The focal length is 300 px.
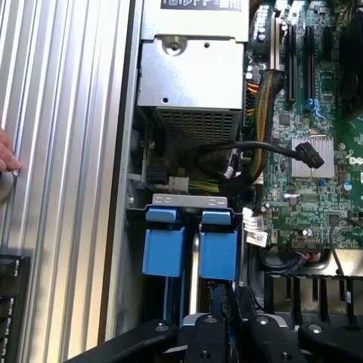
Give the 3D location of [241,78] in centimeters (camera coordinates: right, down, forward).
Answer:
(3.6, -6.2, 17.7)

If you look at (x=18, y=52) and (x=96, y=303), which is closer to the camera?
(x=96, y=303)

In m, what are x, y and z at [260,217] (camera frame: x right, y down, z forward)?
(0.068, 0.031, 0.249)

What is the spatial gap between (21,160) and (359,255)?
40.2 centimetres

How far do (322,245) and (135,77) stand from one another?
0.794 ft

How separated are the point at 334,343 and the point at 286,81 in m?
0.291

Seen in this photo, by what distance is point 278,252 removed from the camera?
30.1 cm

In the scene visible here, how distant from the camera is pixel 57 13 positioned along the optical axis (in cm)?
39.8

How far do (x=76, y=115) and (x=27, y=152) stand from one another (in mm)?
72

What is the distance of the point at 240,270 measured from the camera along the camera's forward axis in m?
0.169

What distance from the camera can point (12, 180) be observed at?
0.359m

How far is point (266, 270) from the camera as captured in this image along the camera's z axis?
291 mm

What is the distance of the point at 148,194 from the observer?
7.99 inches

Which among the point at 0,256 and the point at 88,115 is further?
the point at 88,115

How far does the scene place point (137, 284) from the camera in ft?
0.678

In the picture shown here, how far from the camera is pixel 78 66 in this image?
0.383 metres

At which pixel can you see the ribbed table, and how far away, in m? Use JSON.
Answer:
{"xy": [54, 113], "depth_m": 0.375}

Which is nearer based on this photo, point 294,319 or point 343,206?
point 294,319
